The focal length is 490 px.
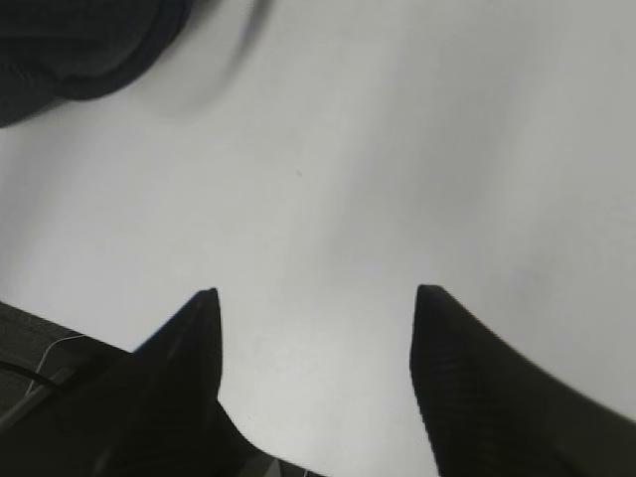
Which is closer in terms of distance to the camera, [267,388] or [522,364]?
[522,364]

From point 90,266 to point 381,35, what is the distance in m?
0.243

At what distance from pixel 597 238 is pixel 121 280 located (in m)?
0.294

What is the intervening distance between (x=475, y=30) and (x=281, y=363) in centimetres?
24.6

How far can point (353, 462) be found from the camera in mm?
283

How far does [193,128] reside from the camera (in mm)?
328

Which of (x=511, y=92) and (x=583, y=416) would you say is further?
(x=511, y=92)

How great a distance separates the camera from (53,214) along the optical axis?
0.327 metres

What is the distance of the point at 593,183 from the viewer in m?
0.297

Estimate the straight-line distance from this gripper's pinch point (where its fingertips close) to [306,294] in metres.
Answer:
0.183

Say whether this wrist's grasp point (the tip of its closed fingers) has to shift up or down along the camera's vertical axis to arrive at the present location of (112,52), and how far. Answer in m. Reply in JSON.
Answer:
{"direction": "up", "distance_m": 0.117}

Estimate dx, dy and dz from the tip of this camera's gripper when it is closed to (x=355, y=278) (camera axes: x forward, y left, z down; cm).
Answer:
(18.1, -2.3, 1.1)

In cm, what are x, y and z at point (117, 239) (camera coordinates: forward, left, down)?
(31.9, 13.2, 1.3)

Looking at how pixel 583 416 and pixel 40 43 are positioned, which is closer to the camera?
pixel 583 416

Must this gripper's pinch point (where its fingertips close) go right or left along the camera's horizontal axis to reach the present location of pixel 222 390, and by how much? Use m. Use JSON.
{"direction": "left", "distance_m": 0.058}

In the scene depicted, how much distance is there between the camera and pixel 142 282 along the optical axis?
0.313 m

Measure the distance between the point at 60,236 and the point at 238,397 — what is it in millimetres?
158

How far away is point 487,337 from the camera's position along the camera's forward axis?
3.66 inches

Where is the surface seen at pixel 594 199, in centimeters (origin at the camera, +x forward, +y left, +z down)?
(29.5, -16.5, -1.3)

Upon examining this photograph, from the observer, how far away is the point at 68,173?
1.086 feet

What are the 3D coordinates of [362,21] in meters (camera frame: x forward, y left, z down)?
(0.328, -0.028, -0.133)

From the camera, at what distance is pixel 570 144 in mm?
302

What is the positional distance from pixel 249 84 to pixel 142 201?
4.15 inches

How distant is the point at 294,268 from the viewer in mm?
306

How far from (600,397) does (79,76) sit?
339mm
